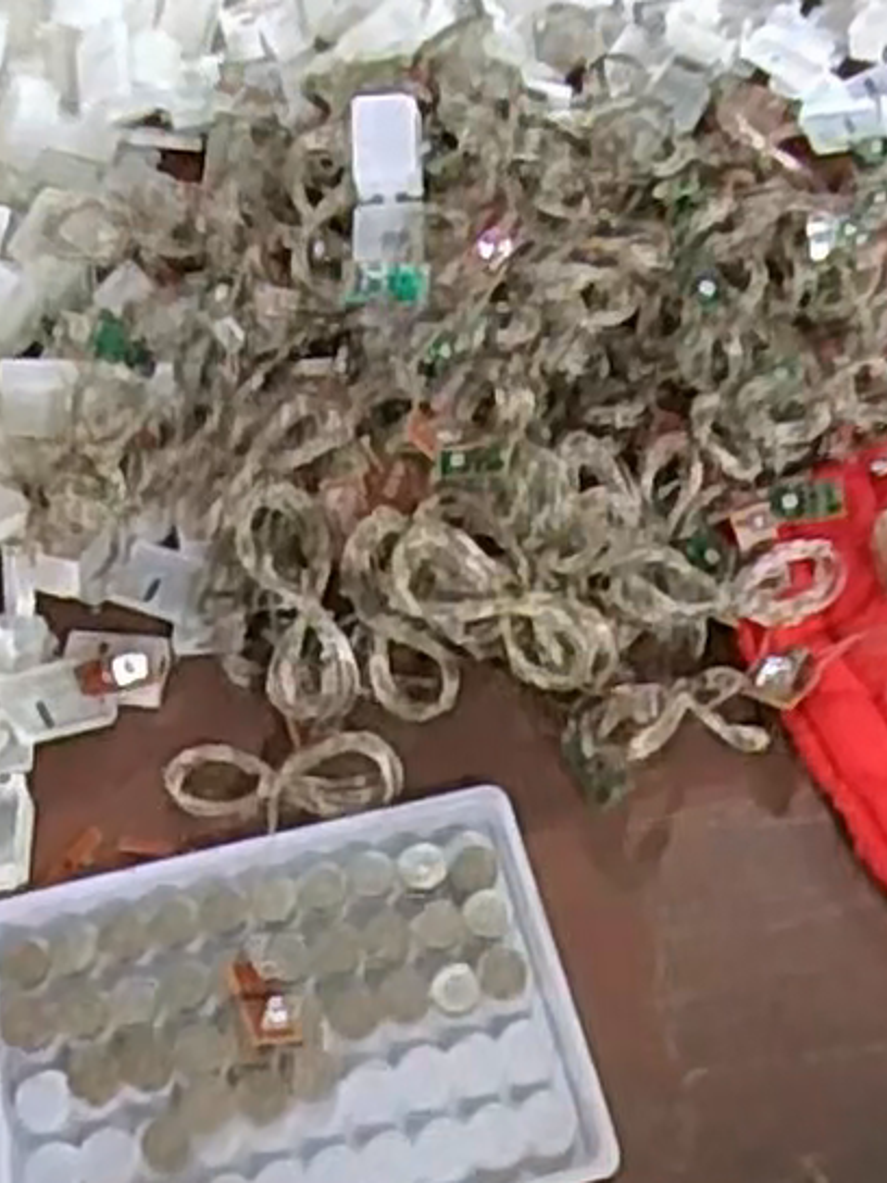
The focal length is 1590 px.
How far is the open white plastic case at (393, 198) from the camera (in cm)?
42.1
